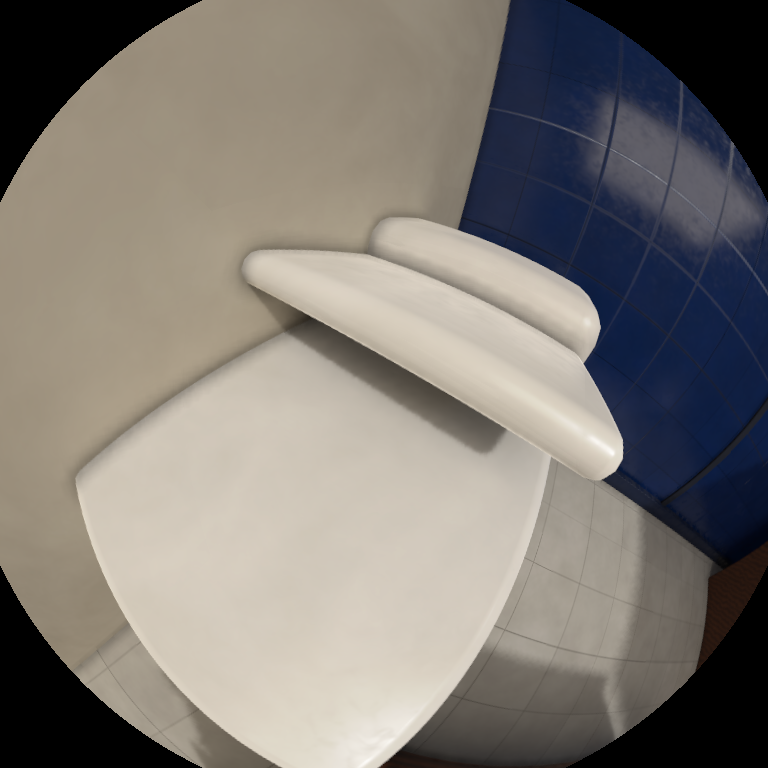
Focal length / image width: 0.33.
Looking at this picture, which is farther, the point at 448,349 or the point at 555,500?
the point at 555,500

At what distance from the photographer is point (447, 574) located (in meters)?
0.23

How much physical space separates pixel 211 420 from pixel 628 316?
1.35 metres

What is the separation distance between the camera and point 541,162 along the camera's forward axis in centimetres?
58.2

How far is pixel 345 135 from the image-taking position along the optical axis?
309 mm

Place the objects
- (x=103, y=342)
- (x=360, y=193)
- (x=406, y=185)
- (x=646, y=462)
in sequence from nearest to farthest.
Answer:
(x=103, y=342)
(x=360, y=193)
(x=406, y=185)
(x=646, y=462)

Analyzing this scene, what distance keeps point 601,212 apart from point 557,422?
102.2 cm

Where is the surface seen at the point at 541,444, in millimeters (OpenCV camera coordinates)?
(143, 55, 198)

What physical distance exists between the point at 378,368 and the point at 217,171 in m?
0.42

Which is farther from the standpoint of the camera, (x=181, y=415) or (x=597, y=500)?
(x=597, y=500)

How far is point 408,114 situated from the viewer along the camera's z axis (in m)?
0.36

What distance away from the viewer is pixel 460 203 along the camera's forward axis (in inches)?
32.95

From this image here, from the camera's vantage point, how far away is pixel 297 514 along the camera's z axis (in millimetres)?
258

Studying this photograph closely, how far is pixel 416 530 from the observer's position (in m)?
0.27

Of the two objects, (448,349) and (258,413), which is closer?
(448,349)

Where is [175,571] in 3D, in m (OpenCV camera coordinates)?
(-0.236, 0.212, 0.163)

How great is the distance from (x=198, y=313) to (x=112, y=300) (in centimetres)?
14.5

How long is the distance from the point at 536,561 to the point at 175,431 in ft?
3.94

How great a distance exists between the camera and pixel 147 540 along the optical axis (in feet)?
0.57

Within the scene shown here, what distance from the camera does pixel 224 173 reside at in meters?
0.21

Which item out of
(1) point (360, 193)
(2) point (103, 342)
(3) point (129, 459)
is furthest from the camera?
(1) point (360, 193)

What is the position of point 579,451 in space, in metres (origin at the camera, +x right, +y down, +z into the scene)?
(0.173, 0.060, 0.175)

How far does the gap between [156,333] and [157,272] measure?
0.09m
